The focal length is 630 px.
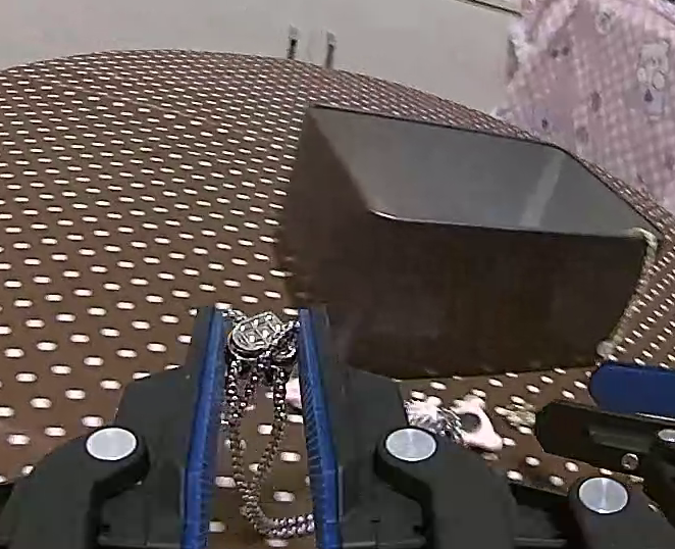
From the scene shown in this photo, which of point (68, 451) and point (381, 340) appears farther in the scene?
point (381, 340)

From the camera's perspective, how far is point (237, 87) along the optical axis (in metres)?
0.442

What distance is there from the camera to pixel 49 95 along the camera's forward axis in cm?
34.5

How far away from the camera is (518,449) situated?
214 millimetres

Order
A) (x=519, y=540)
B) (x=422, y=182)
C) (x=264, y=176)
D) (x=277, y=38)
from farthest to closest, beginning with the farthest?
(x=277, y=38)
(x=264, y=176)
(x=422, y=182)
(x=519, y=540)

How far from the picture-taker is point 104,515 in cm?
6.8

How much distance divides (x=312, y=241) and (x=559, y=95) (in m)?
1.023

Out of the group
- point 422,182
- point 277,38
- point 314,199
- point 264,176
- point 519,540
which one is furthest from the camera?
point 277,38

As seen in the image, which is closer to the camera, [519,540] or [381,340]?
[519,540]

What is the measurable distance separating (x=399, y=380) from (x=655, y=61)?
2.938ft

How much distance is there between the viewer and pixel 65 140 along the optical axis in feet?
1.008

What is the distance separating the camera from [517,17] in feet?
3.585

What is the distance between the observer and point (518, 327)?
0.765ft

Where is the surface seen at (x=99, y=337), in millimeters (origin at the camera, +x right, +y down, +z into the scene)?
(-79, 23, 202)

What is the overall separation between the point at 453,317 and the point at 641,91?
2.918 feet

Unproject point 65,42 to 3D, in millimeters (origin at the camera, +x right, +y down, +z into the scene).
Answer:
(-435, -366, 896)

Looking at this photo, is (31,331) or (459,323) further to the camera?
(459,323)

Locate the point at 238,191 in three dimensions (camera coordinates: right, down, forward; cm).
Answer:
(-5.0, -4.2, 31.6)

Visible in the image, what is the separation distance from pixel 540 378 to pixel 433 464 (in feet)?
0.630

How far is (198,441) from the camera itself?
81mm

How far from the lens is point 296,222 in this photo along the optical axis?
25.8cm

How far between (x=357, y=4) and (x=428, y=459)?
1.036 m

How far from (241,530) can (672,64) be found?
96.4cm
